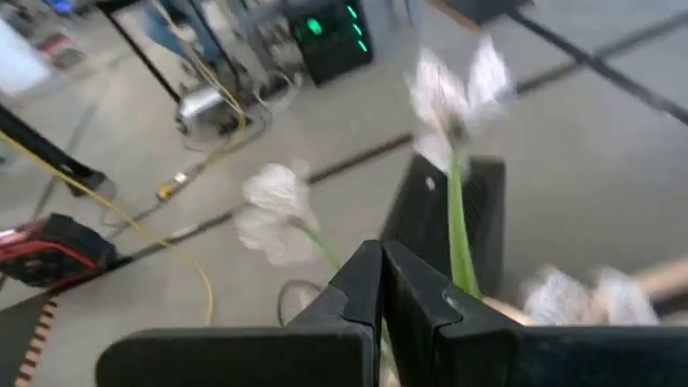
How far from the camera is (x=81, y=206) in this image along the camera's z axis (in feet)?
8.796

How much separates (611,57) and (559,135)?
0.628m

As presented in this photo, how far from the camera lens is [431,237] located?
0.779 m

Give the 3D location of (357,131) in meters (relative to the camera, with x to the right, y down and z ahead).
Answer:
(0.057, -0.380, 2.041)

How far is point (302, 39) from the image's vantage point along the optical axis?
226.4 cm

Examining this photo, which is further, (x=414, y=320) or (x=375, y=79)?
(x=375, y=79)

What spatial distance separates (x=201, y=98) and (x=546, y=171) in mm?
2422

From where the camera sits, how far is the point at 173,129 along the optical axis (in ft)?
9.562

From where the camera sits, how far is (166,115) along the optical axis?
3134mm

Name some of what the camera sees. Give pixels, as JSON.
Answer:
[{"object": "white blossoms", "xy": [277, 204]}, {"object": "thin green stalk", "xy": [325, 249]}]

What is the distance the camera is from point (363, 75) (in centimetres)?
238.4

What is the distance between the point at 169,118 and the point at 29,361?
78.52 inches

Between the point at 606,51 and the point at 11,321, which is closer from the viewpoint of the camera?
the point at 606,51

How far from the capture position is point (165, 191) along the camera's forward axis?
2362 millimetres

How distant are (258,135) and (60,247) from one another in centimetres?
128.6

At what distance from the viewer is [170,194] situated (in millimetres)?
2340

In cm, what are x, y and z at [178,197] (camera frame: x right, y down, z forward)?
(-110.7, 0.4, 227.6)

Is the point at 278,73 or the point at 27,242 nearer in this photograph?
the point at 27,242
